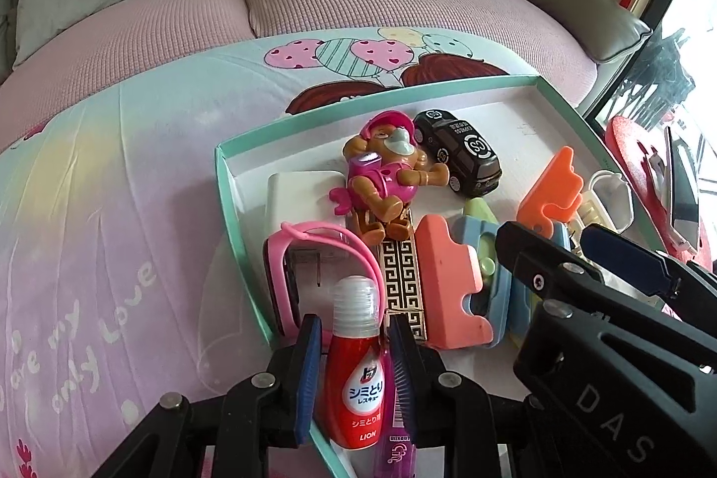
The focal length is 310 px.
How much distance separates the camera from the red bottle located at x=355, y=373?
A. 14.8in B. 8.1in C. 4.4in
C
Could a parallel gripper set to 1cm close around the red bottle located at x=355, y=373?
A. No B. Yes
A
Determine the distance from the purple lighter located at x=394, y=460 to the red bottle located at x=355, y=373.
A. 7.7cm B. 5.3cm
B
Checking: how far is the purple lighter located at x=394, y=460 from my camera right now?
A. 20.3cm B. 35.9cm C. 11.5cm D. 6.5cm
C
